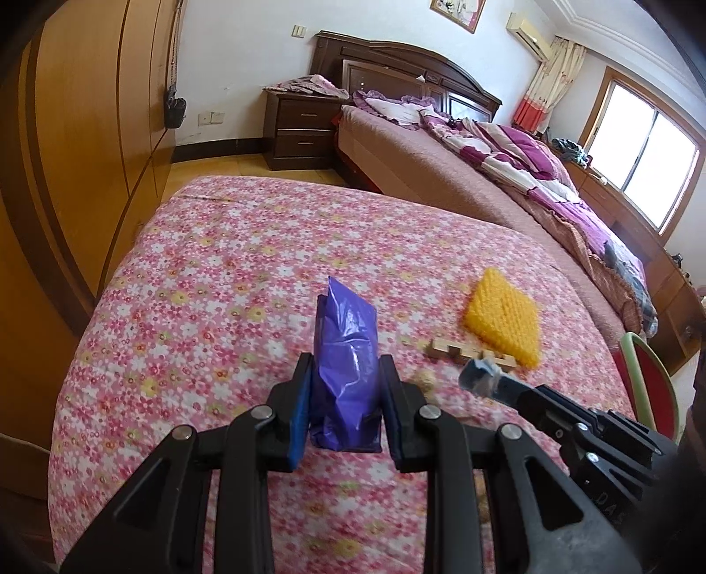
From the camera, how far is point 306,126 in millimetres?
1419

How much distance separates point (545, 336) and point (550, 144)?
3.409 meters

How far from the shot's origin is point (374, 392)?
0.100m

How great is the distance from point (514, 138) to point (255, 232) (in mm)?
1757

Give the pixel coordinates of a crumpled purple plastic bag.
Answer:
[347, 353]

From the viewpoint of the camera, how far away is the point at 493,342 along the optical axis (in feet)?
0.652

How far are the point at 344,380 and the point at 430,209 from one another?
0.995 ft

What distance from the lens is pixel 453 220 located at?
1.097ft

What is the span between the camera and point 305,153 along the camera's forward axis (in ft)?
5.080

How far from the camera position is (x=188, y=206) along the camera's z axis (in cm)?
23.6

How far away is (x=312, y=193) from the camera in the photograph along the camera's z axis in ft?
0.978

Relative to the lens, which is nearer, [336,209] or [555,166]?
[336,209]

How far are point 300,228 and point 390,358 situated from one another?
17.4cm

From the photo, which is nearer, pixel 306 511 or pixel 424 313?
pixel 306 511

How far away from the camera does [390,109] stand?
1.457 meters

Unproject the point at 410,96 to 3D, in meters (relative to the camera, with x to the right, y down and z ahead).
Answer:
(0.463, -1.506, 1.658)

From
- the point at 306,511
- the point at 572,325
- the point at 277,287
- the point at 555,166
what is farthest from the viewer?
the point at 555,166

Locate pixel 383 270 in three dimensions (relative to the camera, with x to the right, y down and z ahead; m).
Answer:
(0.029, -0.019, 0.234)
